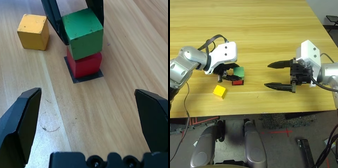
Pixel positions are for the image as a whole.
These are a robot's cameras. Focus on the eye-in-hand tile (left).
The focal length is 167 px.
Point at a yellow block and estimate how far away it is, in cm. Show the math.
Location: (33, 31)
Edge pixels: (31, 49), (35, 14)
Span in pixels = √((35 - 31)² + (49 - 14)²) = 35 px
True span ≈ 5.4 cm
Depth = focal length · true span / span in pixels = 167 · 5.4 / 35 = 25.8 cm
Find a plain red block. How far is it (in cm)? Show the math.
Location: (85, 65)
Edge pixels: (67, 62), (99, 67)
Span in pixels = √((99 - 67)² + (67 - 62)²) = 32 px
True span ≈ 4.9 cm
Depth = focal length · true span / span in pixels = 167 · 4.9 / 32 = 25.6 cm
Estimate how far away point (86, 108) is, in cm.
23.2
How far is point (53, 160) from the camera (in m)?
0.059
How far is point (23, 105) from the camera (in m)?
0.095
